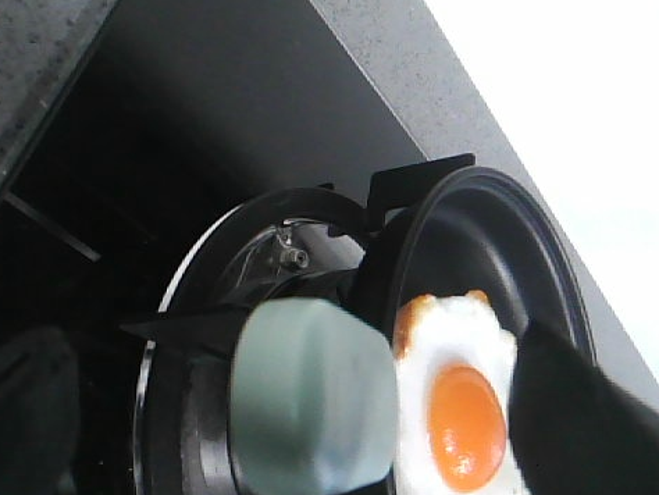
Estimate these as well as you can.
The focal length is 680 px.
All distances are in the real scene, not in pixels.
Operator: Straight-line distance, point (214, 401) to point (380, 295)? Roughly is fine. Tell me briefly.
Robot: About 73 mm apart.
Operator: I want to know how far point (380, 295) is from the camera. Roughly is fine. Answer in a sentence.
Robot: It's roughly 184 mm from the lens.
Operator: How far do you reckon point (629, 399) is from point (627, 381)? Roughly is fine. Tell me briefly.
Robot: 664 mm
